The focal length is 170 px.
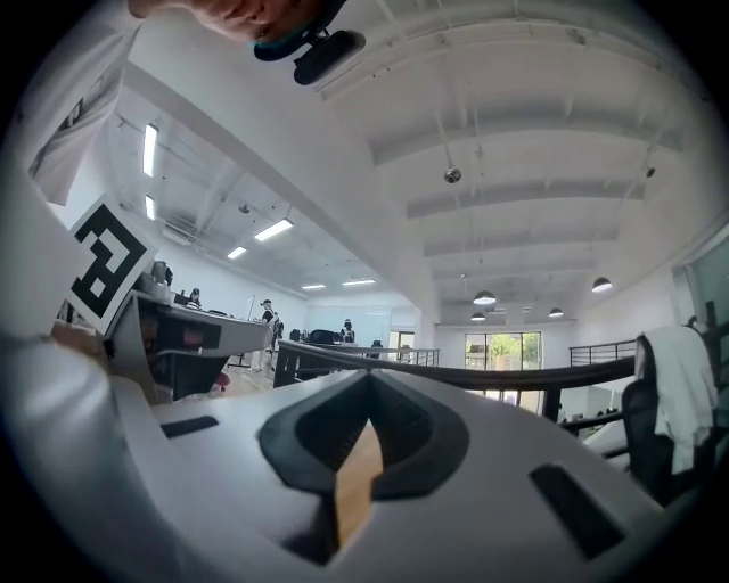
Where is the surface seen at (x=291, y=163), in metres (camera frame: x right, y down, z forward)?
(-0.635, -1.025, 1.175)

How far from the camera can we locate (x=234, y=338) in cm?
10.0

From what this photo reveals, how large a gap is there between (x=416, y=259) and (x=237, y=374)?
14.908ft

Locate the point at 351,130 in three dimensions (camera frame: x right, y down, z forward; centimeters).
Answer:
(-21.8, -209.1, 181.8)

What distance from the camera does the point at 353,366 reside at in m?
0.822

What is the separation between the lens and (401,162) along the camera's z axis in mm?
2294

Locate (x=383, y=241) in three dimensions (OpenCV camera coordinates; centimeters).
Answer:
(23.2, -67.1, 250.5)

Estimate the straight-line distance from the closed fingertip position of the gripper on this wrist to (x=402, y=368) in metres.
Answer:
0.683

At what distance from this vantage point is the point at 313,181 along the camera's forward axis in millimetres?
1391

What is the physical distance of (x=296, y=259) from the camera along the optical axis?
5.638m

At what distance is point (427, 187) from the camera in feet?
8.873

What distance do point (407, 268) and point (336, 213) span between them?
6.585ft

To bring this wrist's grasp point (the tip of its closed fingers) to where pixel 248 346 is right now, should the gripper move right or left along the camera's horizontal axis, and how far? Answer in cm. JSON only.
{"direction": "left", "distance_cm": 8.4}

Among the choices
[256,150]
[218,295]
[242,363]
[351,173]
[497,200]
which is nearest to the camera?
[256,150]

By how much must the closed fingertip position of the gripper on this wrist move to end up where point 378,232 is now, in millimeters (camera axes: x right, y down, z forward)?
(165, -831, 2296)

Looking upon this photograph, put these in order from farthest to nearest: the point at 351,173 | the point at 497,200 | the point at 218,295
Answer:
the point at 218,295 → the point at 497,200 → the point at 351,173

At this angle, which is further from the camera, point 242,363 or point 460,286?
point 460,286

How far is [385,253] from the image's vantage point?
8.374 ft

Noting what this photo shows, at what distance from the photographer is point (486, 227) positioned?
3.201 meters

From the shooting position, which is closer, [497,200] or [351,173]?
[351,173]

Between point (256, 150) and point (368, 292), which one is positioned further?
point (368, 292)

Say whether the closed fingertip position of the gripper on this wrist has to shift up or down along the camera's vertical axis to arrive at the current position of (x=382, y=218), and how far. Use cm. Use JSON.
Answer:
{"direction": "up", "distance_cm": 110.4}

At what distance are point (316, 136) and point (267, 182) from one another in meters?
0.758

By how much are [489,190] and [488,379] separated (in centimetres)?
333.5

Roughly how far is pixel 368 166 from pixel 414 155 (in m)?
0.699

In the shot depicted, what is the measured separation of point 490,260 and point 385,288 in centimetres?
322.5

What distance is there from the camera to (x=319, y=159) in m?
1.439
